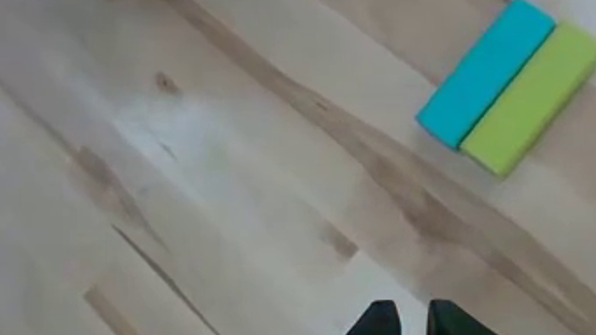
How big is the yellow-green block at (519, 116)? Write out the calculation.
Real span: about 7.6 cm
Edges: (481, 163), (587, 33)
Span in pixels = sqrt((587 - 481)^2 + (163 - 33)^2) = 168 px
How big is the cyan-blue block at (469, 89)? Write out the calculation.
Real span: about 7.6 cm
Edges: (433, 135), (536, 9)
Span in pixels = sqrt((536 - 433)^2 + (135 - 9)^2) = 163 px
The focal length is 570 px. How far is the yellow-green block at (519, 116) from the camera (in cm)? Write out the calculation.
Distance = focal length * real span / span in pixels = 570 * 7.6 / 168 = 25.8 cm
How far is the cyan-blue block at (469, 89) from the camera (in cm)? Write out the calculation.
Distance = focal length * real span / span in pixels = 570 * 7.6 / 163 = 26.6 cm
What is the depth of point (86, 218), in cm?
33.9
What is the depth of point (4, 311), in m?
0.349
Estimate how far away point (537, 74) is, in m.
0.264
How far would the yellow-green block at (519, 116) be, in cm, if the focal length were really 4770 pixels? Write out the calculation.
Distance = focal length * real span / span in pixels = 4770 * 7.6 / 168 = 215.8 cm
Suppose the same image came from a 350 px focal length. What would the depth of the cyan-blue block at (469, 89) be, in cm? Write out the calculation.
Distance = focal length * real span / span in pixels = 350 * 7.6 / 163 = 16.3 cm
